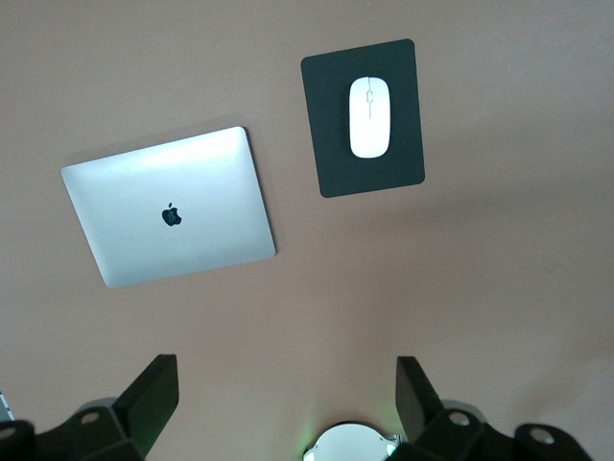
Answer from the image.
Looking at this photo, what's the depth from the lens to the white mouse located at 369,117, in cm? 53 centimeters
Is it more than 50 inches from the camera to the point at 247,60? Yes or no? no
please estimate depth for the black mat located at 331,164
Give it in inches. 23 inches
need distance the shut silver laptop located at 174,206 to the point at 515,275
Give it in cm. 58 centimeters
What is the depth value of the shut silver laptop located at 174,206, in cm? 60 centimeters
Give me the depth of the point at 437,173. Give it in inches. 23 inches
